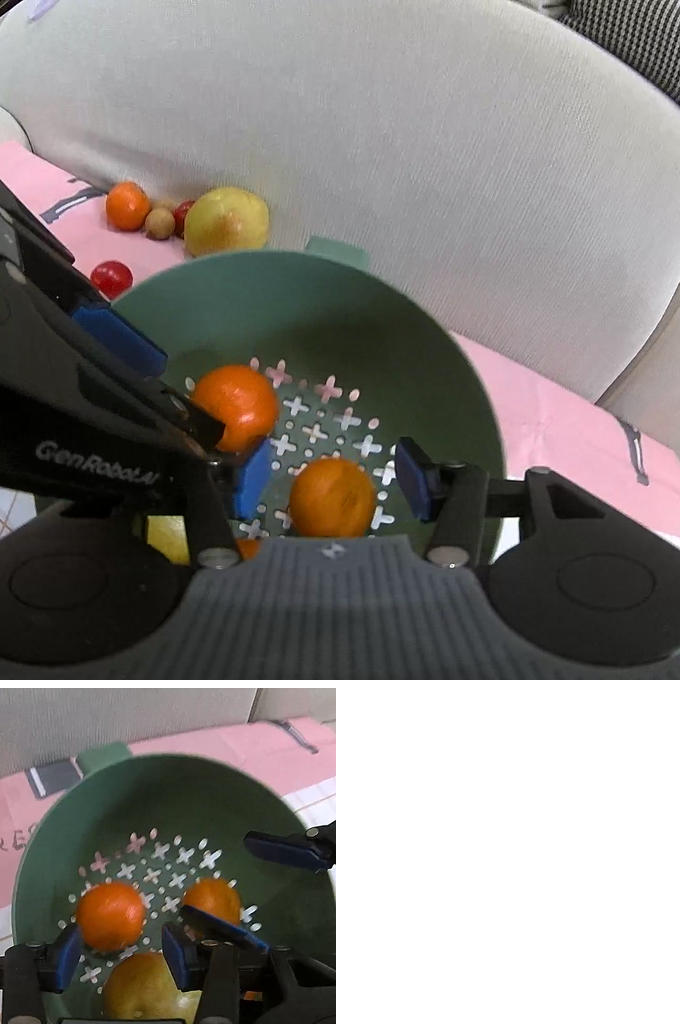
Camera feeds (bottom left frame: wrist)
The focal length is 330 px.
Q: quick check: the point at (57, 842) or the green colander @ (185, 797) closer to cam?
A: the point at (57, 842)
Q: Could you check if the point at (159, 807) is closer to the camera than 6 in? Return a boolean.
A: false
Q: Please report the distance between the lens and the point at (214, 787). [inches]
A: 8.4 in
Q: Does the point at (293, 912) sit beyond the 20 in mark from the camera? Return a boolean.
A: false
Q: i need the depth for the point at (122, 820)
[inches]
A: 8.5 in
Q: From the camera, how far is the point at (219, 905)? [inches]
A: 8.0 in
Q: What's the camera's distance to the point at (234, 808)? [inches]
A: 8.8 in
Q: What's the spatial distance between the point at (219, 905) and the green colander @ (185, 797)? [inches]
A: 3.0 in
